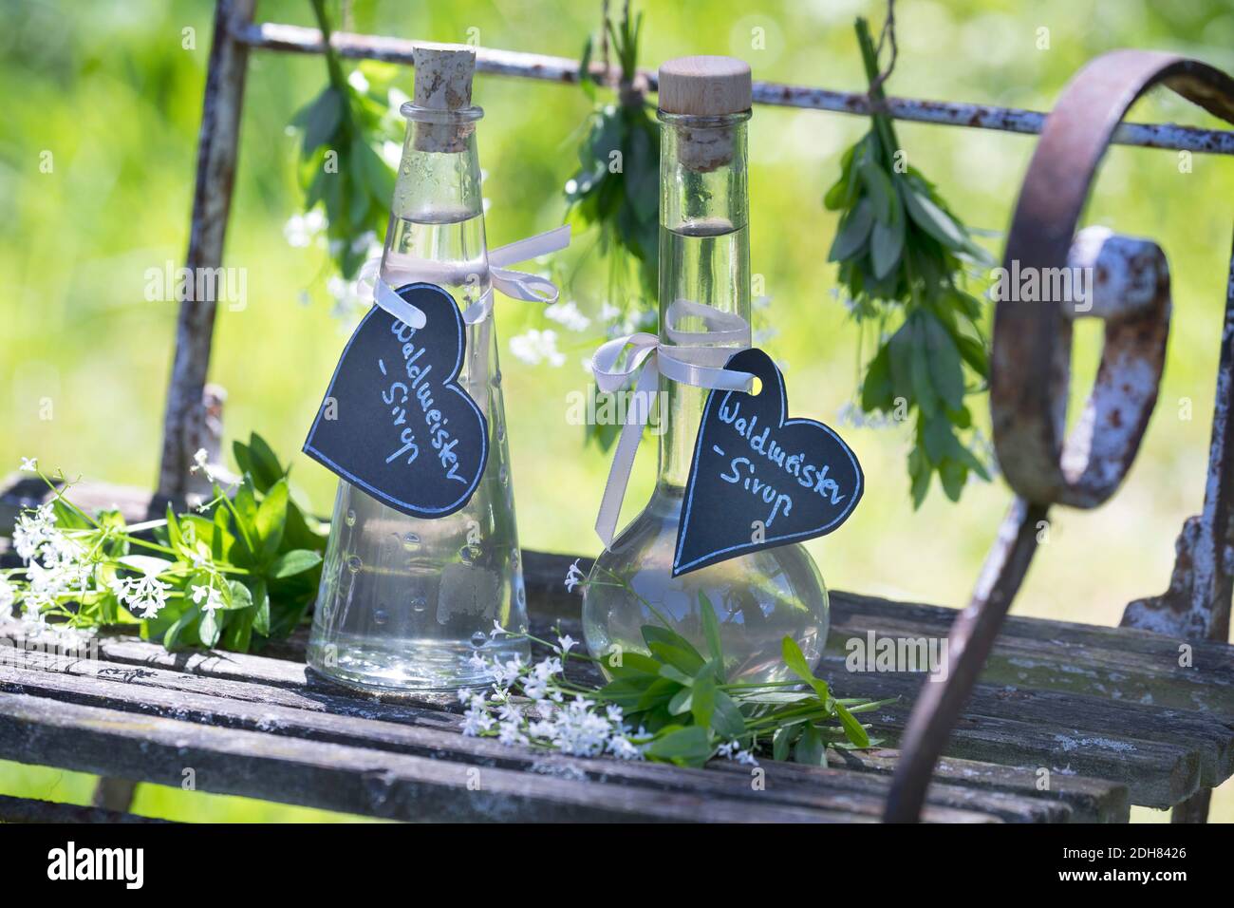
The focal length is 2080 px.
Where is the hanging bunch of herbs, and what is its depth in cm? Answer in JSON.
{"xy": [912, 294], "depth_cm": 90.8}
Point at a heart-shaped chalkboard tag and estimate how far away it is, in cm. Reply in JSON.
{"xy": [405, 411], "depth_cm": 76.0}
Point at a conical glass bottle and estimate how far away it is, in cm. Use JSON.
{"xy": [470, 550], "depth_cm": 77.5}
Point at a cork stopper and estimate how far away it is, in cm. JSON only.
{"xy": [704, 102], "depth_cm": 72.1}
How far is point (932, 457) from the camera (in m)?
0.920
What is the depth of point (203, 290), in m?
1.022
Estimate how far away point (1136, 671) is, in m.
0.829
